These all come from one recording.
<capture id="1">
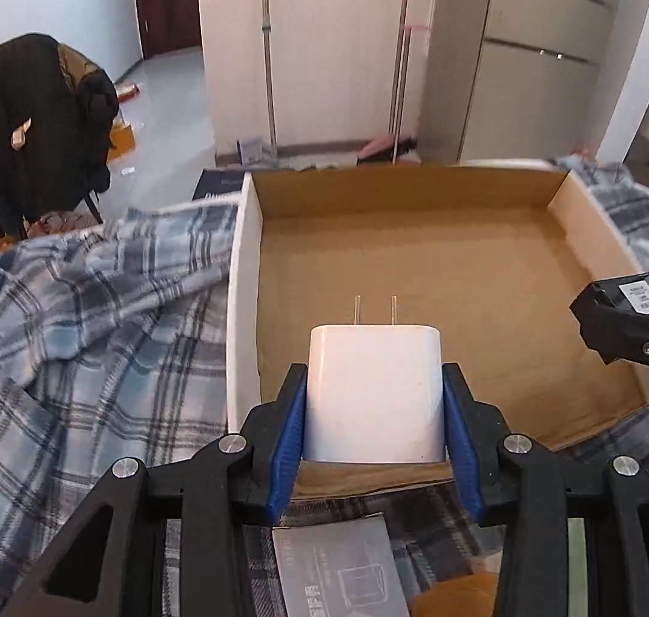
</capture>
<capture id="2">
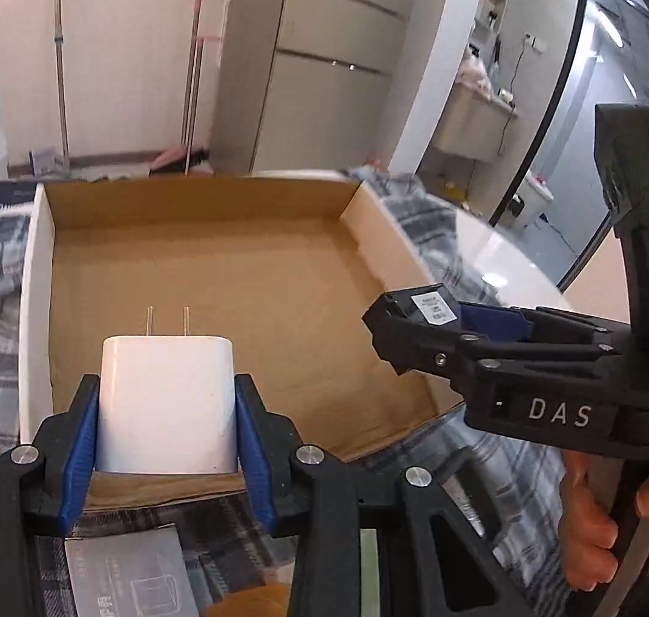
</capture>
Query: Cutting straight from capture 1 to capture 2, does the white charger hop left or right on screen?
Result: left
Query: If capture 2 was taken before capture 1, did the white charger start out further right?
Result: no
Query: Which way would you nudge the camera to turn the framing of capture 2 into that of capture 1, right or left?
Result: left
